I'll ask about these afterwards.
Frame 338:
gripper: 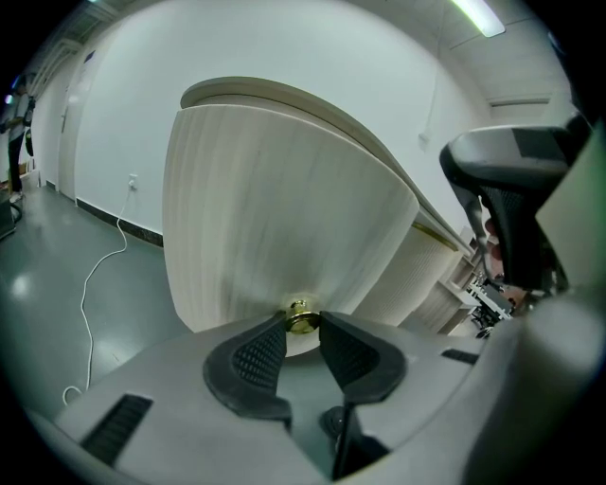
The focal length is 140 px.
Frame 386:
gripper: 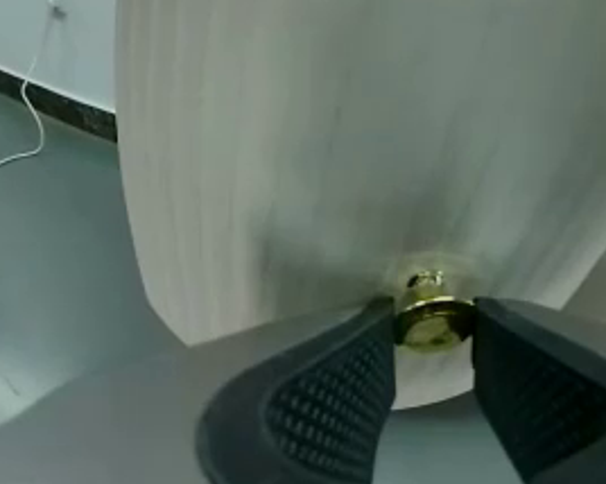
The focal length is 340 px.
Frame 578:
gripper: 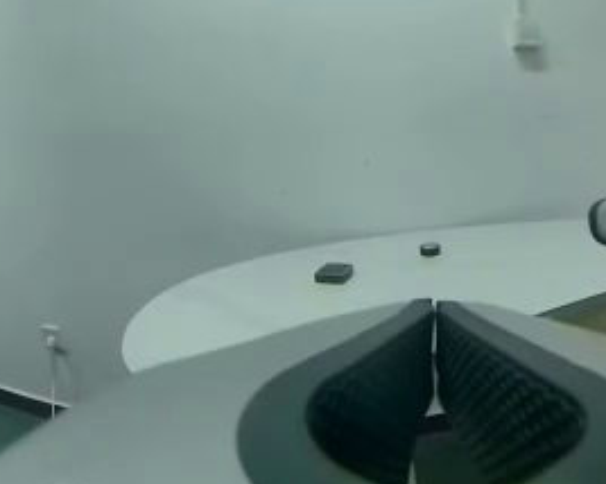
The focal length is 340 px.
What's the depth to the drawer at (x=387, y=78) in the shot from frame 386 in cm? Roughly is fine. Roughly 9 cm.
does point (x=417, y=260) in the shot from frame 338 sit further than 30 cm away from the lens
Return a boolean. True
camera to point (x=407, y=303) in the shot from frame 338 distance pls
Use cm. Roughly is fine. Roughly 56 cm.
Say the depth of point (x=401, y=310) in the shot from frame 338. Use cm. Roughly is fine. Roughly 58 cm.
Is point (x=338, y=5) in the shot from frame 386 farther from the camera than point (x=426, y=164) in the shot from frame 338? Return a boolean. False
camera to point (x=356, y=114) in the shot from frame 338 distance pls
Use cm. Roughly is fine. Roughly 60 cm.
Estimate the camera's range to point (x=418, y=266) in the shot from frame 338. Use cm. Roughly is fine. Roughly 50 cm.
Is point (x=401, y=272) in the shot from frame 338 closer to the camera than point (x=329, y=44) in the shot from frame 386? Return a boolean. False
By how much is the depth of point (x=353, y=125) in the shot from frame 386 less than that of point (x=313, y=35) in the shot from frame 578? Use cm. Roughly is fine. 78 cm.
